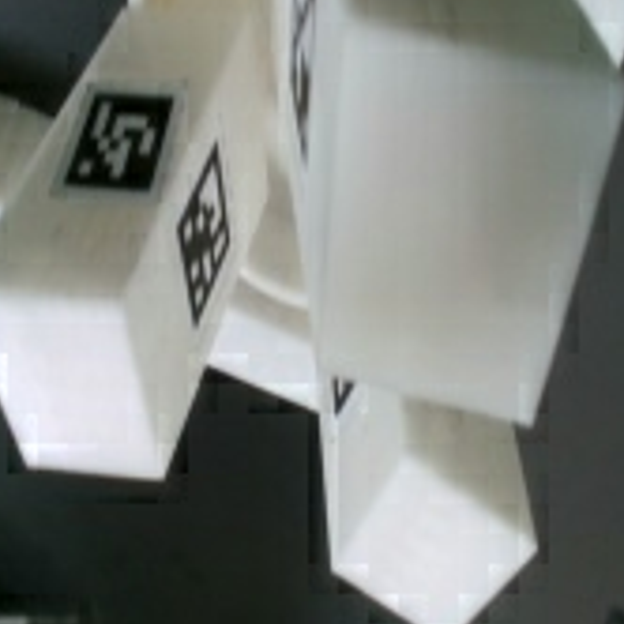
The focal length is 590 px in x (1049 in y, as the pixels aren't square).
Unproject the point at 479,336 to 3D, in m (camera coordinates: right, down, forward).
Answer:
(0.026, 0.002, 0.092)

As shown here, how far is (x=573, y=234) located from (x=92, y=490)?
0.948 ft

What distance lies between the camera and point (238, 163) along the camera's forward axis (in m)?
0.17

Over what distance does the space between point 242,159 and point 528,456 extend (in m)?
0.17

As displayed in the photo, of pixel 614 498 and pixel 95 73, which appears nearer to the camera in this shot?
pixel 95 73

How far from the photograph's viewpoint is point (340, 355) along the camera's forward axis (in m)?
0.10

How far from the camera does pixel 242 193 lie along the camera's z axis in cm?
17.0

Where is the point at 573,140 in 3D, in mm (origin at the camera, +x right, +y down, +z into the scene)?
(33, -12, 77)

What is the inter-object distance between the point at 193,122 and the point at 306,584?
0.23 m

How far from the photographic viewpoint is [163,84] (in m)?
0.15

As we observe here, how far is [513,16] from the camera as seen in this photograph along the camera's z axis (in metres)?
0.08

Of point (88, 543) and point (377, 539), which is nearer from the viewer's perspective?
point (377, 539)

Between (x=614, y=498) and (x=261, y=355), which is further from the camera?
(x=614, y=498)

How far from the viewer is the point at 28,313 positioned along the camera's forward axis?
0.12 metres

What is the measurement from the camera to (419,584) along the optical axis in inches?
5.75

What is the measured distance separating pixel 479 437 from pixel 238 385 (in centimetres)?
15.3

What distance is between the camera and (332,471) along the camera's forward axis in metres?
0.16

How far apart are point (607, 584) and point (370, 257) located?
0.28 meters

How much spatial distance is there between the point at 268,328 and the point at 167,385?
0.07m

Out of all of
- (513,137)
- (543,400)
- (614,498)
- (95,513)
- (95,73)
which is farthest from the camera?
(95,513)

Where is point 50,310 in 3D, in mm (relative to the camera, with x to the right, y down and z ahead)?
(-53, 0, 122)

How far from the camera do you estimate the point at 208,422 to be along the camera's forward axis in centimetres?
28.4

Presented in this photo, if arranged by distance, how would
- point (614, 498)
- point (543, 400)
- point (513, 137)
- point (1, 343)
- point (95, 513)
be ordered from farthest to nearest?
point (95, 513), point (614, 498), point (543, 400), point (1, 343), point (513, 137)
